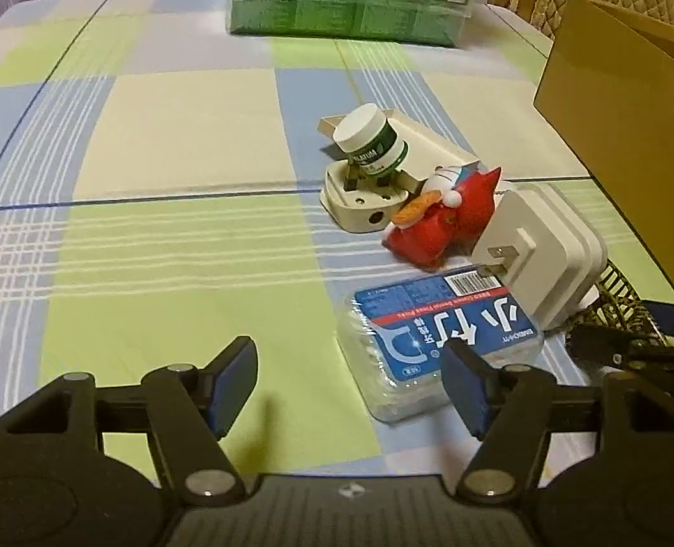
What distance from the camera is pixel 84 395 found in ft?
0.272

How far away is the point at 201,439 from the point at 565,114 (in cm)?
42.7

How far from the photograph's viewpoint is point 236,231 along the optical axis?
10.55 inches

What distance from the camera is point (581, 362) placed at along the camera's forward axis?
0.230 metres

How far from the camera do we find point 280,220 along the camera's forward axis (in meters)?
0.280

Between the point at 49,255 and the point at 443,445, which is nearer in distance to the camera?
the point at 443,445

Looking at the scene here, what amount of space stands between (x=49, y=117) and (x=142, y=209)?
0.490ft

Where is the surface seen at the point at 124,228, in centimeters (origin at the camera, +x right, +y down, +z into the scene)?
(-12.3, -2.4, 25.7)

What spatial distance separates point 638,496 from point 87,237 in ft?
0.901

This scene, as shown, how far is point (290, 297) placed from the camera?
0.243 m

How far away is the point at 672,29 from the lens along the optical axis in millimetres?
368

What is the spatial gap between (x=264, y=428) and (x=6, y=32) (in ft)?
1.825

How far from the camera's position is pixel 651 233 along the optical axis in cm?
30.0

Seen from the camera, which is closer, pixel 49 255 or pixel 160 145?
pixel 49 255

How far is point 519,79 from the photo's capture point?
48.2 cm

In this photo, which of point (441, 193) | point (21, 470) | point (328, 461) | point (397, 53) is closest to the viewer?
point (21, 470)

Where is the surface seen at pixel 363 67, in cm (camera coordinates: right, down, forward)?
(2.6, -20.2, 43.7)

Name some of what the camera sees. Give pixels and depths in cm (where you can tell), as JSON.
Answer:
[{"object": "checked tablecloth", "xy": [139, 221], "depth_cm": 26.3}, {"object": "clear floss box", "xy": [442, 341]}, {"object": "white plug", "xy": [363, 205], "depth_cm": 27.2}, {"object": "red toy", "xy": [445, 221], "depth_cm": 24.9}, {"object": "little green jar", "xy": [373, 145], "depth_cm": 25.4}]
